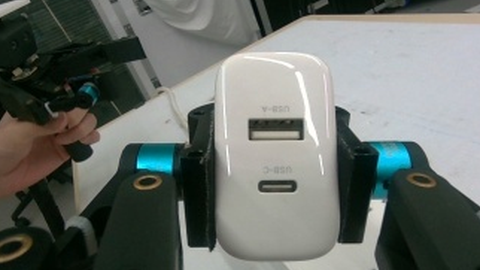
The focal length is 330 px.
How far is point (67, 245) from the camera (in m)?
0.064
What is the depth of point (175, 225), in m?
0.062
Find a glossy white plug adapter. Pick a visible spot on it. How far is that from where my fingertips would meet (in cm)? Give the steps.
Where the fingertips would meet: at (265, 166), depth ≈ 11.2 cm
Glossy white plug adapter: at (273, 121), depth ≈ 9.2 cm
Forward = object depth - fingertip depth = 9.2 - 11.2 = -2.0 cm
Right of the fingertips ≈ 0.1 cm
Down from the fingertips ≈ -1.4 cm
Straight-line distance = √(forward² + right² + down²) = √((-2.0)² + 0.1² + (-1.4)²) = 2.4 cm
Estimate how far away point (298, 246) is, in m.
0.090
